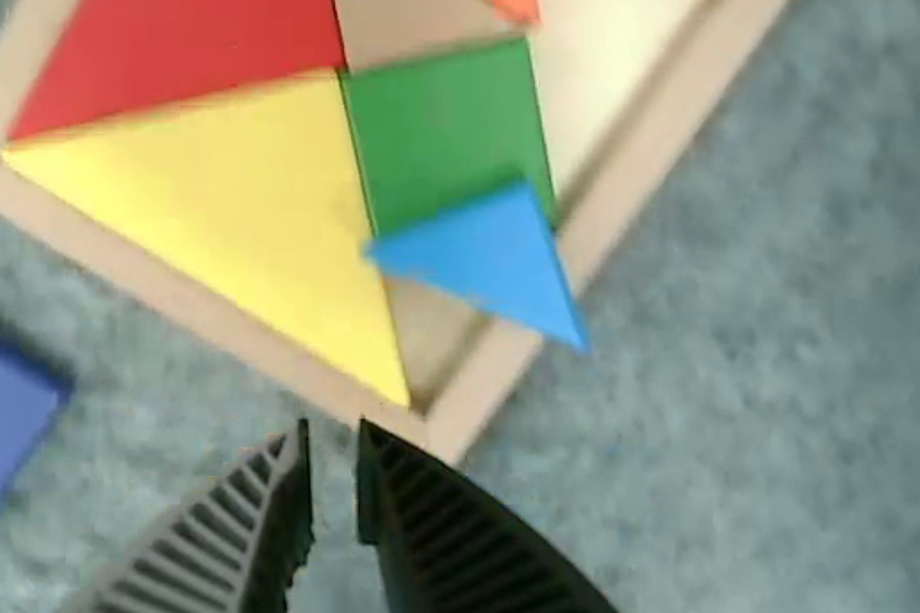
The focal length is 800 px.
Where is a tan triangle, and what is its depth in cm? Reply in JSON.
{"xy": [382, 4], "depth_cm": 14.8}
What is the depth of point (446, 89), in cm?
15.0
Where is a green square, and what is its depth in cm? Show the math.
Location: (444, 127)
Edges: (356, 157), (541, 127)
Size in the image = sqrt((541 - 356)**2 + (157 - 127)**2) = 187 px
True size ~ 3.5 cm
Depth = focal length * true size / size in the image = 800 * 3.5 / 187 = 15.0 cm
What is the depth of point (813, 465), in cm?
17.2
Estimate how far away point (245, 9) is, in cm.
14.9
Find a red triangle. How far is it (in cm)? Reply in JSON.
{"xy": [188, 4], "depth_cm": 14.9}
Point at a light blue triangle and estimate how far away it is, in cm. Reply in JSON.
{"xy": [491, 253], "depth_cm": 15.0}
